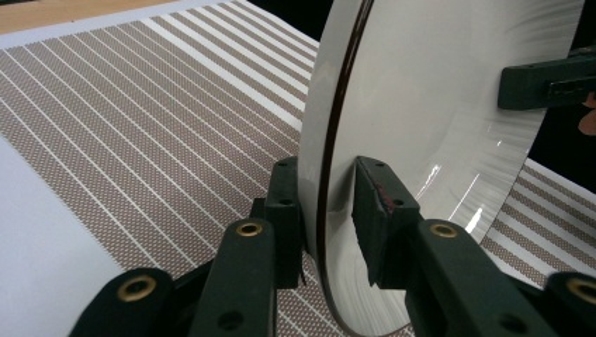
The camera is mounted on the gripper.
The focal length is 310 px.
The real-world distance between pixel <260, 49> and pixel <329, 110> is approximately 0.27 meters.
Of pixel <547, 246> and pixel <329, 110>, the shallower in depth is pixel <329, 110>.
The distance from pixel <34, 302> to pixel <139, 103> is 0.14 meters.
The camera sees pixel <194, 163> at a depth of 0.20 meters.
